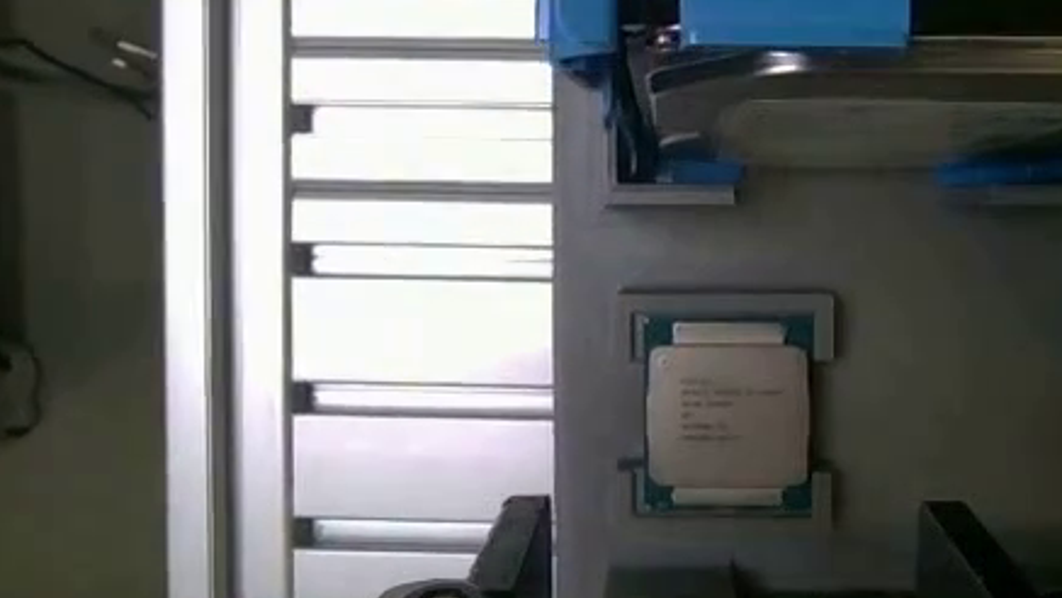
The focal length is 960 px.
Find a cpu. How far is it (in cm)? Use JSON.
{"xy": [730, 414], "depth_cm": 25.2}
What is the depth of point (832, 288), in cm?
26.2
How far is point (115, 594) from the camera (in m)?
1.122
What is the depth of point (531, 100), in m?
0.269
